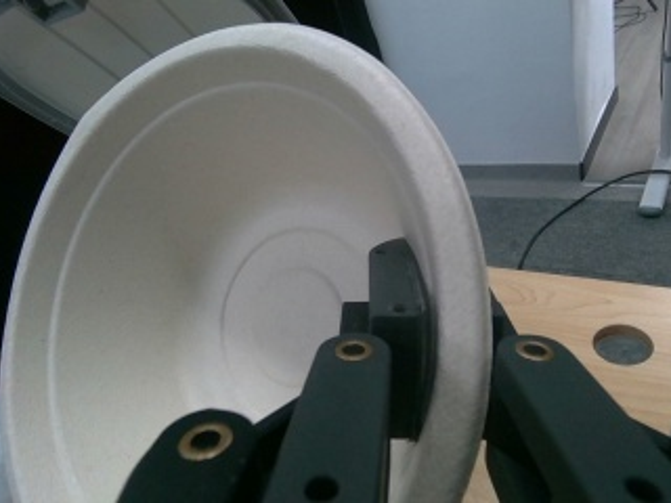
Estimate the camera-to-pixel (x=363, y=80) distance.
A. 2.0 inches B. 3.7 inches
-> B
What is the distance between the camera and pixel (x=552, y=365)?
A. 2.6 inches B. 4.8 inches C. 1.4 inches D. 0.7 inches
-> A
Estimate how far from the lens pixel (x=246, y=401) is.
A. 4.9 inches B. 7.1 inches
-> B
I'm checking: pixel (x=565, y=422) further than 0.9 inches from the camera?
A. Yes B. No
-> A
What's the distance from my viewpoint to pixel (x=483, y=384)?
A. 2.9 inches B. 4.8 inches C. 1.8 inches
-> A
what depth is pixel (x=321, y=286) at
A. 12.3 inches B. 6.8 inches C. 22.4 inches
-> B
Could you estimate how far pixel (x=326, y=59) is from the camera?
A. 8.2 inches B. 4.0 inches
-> B
